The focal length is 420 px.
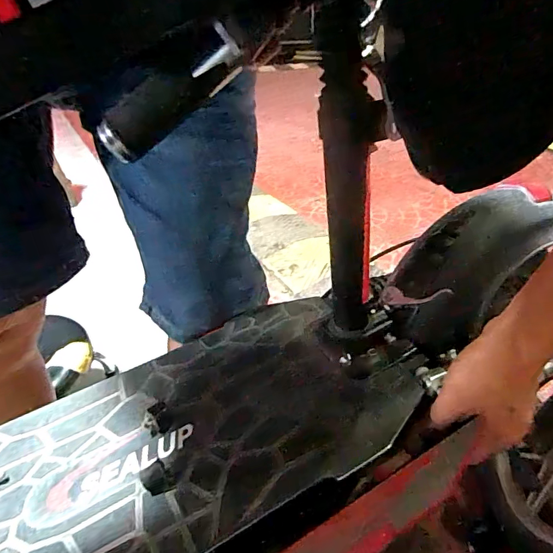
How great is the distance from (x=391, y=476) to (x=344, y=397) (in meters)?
0.079

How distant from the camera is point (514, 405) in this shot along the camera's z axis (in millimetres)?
305

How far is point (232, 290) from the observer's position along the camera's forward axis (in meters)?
0.461

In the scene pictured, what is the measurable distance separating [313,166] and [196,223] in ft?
4.985

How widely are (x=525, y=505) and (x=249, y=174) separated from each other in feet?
2.120

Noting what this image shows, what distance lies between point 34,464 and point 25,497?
0.087ft

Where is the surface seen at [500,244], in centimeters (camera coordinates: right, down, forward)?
(22.1, -3.2, 40.0)

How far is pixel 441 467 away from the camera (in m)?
0.295

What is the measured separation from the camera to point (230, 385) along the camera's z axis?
0.396 meters

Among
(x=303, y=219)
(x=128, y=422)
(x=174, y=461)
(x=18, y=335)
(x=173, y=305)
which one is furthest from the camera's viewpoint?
(x=303, y=219)

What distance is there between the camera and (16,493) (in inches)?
13.20

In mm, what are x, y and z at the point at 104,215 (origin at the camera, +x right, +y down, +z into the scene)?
(-399, -143, 1046)

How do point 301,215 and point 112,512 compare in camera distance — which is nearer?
point 112,512

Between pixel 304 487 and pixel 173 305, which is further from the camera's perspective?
pixel 173 305

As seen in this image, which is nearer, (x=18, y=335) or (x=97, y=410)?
(x=97, y=410)

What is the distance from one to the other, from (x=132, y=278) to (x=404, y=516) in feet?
3.021

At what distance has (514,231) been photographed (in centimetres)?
40.1

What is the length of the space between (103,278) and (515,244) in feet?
2.951

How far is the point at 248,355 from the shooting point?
1.407 ft

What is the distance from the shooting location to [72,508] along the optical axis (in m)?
0.318

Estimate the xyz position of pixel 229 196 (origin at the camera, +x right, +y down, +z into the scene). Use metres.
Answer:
(-0.048, -0.084, 0.454)

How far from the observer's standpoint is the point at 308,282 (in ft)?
4.336

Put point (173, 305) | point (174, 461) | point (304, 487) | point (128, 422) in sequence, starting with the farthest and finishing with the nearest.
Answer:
point (173, 305)
point (128, 422)
point (174, 461)
point (304, 487)
